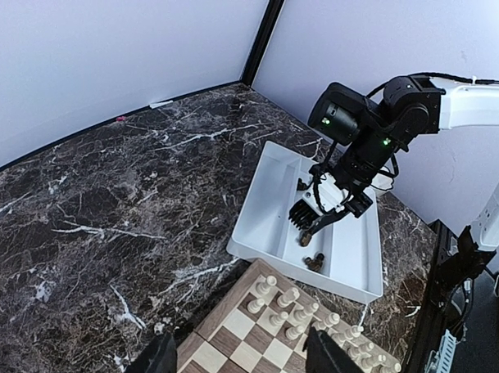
How far forward until the jaws are level with the white tray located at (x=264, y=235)?
Options: 216 mm | 325 mm

325 mm

What is the Euclidean distance from the gripper fingertips to the pawn located at (x=264, y=286)?
Options: 87 mm | 50 mm | 152 mm | 267 mm

267 mm

The white tray, left or right of the fingertips, and how much?
Options: 43 mm left | 43 mm right

43 mm right

